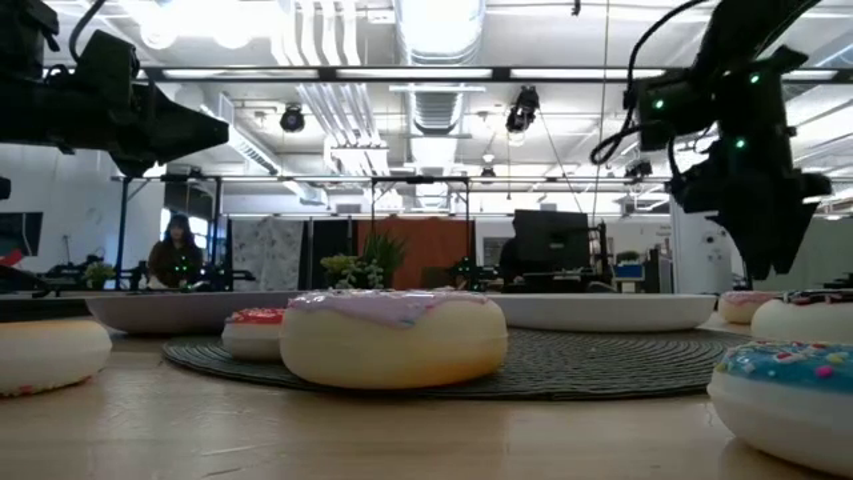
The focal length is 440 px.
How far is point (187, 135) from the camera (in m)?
0.431
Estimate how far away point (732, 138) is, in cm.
42.9
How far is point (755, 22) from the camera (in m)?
0.410
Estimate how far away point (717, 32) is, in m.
0.422
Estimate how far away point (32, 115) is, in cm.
37.6
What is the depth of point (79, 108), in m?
0.389
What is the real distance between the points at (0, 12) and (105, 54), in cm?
11.9
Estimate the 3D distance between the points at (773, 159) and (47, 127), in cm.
66.0
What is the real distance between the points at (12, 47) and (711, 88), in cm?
66.0
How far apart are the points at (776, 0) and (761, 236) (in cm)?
22.4
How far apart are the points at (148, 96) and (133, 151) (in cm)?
7.4
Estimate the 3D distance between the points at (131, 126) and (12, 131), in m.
0.111
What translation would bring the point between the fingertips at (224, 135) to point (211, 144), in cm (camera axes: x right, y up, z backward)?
-1.4, -1.0, 0.0
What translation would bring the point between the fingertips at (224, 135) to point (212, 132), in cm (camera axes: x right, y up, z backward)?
-0.3, -0.2, 2.0
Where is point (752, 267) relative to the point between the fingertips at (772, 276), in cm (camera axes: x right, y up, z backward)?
-2.9, 1.0, 1.2
